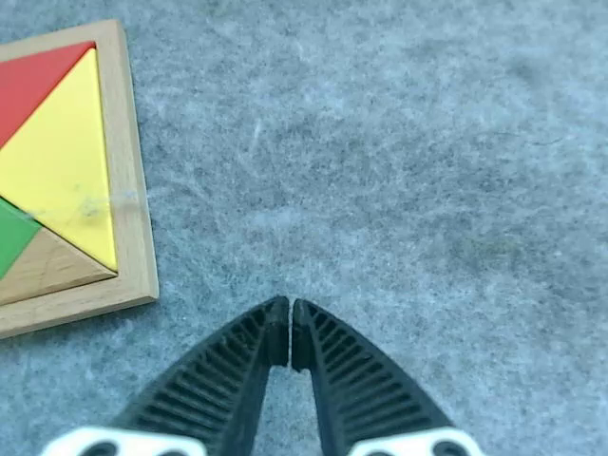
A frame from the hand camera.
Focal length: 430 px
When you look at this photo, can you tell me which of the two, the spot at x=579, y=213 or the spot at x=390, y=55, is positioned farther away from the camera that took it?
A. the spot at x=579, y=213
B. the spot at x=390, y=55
B

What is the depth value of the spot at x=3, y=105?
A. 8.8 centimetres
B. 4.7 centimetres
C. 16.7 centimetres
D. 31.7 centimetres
C

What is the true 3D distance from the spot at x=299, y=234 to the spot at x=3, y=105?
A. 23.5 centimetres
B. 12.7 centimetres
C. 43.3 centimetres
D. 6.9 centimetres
B

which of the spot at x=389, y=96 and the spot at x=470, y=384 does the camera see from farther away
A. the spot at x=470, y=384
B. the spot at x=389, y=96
B

